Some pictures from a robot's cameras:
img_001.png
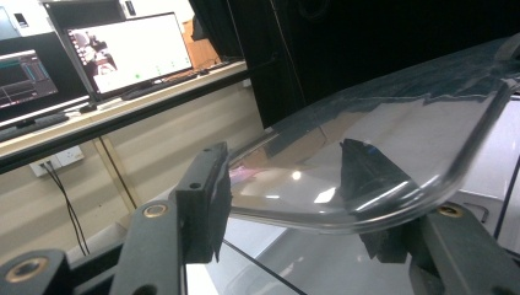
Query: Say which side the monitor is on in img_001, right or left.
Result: left
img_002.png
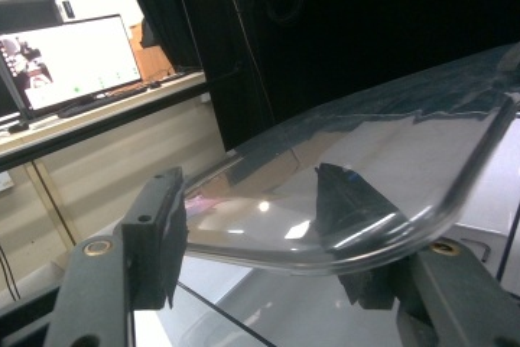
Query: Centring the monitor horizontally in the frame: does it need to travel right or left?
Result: right
